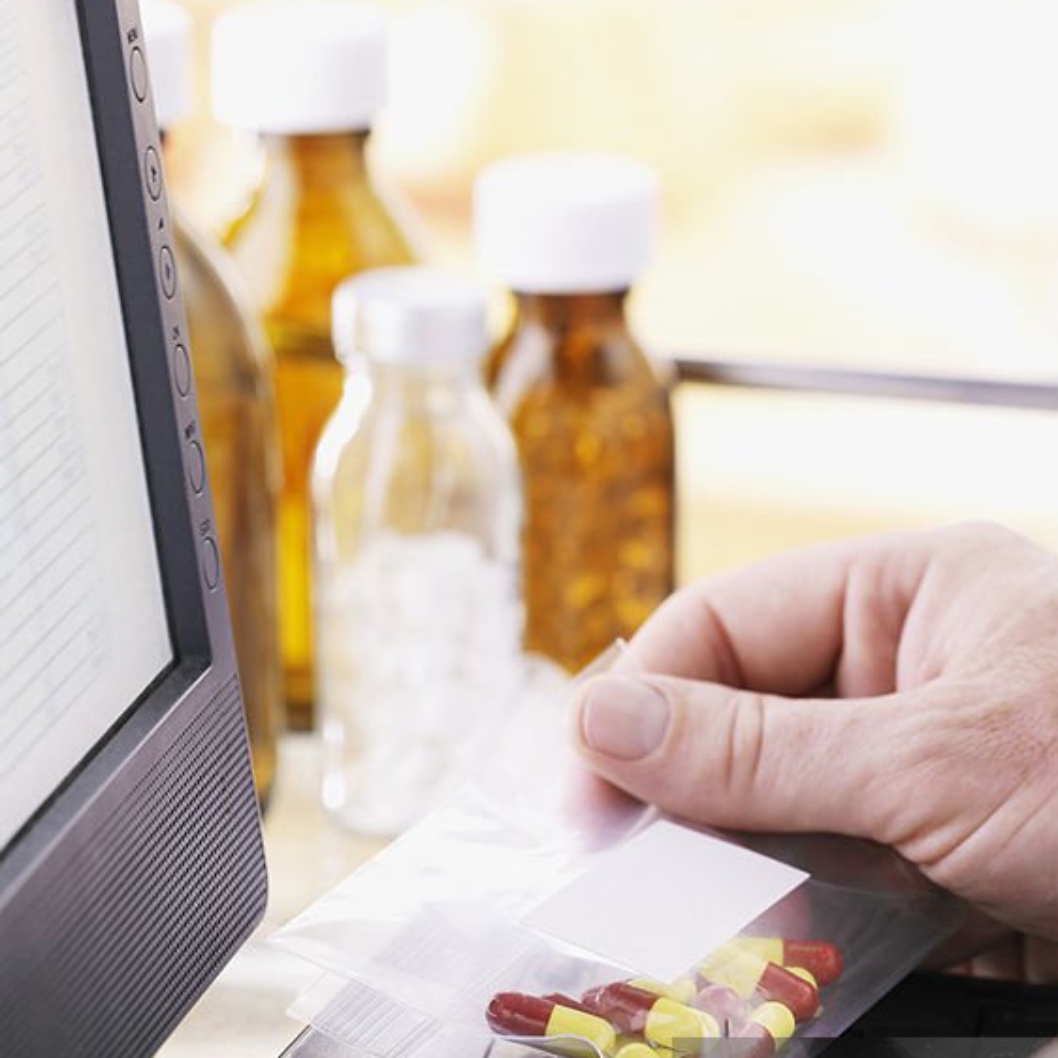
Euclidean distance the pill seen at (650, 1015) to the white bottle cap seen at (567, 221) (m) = 0.191
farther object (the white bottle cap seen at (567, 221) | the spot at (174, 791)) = white bottle cap seen at (567, 221)
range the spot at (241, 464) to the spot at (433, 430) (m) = 0.039
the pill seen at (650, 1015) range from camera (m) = 0.472
